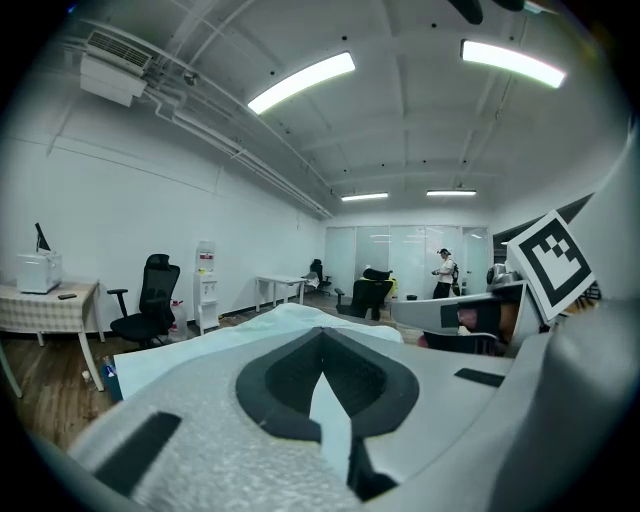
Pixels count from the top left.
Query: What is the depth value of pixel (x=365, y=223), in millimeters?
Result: It's about 4880 millimeters away.
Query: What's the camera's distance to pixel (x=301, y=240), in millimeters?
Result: 4500 millimeters, roughly.
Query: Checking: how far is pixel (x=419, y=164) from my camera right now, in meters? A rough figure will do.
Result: Roughly 3.13 meters from the viewpoint.
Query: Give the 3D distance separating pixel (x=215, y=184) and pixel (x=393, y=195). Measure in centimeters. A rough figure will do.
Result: 489 centimeters
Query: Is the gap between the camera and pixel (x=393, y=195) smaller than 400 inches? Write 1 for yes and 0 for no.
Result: 1
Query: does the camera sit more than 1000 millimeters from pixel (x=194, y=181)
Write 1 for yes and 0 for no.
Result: 1
